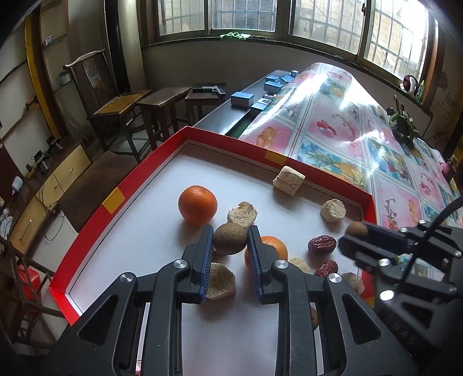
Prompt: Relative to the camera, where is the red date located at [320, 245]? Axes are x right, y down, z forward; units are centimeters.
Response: 8.1, 5.0, 13.7

